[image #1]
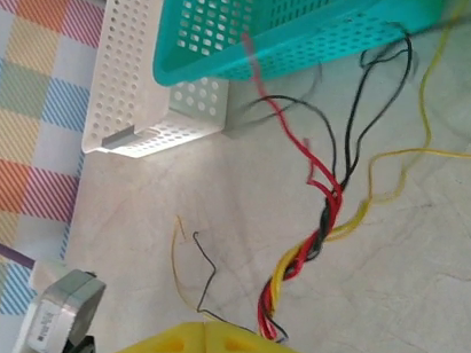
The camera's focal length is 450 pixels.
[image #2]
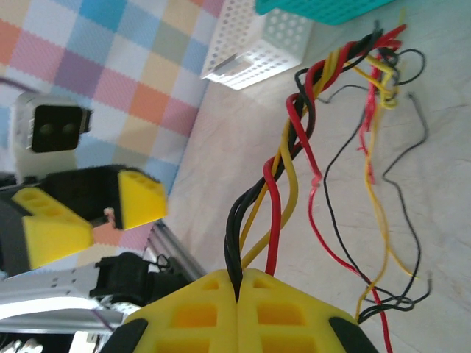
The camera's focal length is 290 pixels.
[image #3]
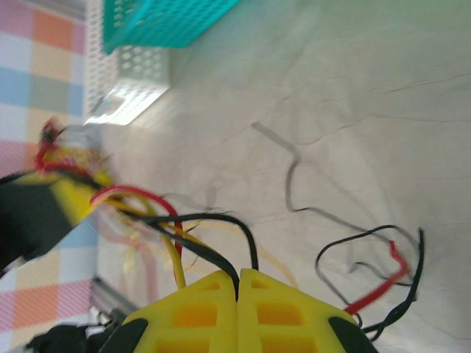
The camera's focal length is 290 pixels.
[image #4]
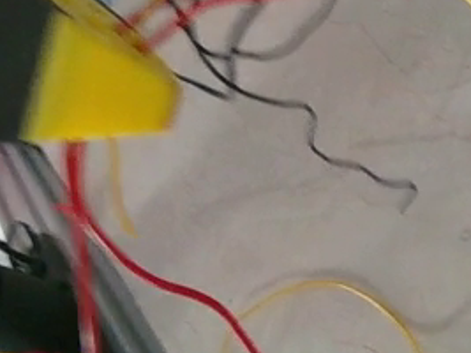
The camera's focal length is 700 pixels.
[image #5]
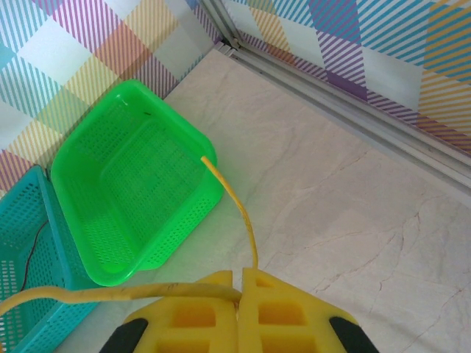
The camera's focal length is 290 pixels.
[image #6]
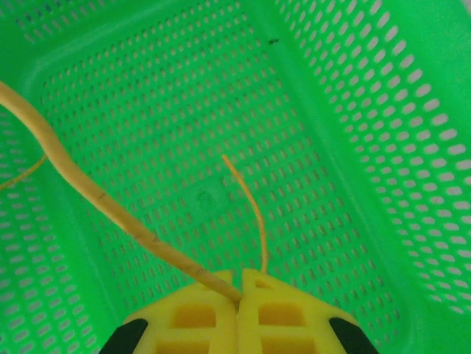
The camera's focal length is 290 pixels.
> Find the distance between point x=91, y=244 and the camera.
20.3 cm.
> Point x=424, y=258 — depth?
16.6 cm.
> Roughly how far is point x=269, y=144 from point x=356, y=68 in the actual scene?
7.3 cm.
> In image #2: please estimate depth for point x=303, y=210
33.8 cm.
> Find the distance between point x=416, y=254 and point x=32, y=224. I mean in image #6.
23.7 cm.
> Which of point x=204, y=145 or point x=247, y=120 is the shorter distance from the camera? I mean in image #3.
Point x=247, y=120.
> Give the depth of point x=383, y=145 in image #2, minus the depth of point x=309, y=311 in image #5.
20.8 cm.
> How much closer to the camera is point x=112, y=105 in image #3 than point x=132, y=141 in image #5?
19.0 cm.
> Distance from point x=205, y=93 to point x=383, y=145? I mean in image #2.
57.2 cm.
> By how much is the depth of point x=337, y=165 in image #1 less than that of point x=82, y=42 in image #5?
17.0 cm.
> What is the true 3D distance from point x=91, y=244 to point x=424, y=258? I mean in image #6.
21.5 cm.
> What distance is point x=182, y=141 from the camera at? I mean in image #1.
53.9 cm.
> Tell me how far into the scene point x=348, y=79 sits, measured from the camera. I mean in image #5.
48.1 cm.
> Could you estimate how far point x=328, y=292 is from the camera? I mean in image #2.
27.7 cm.
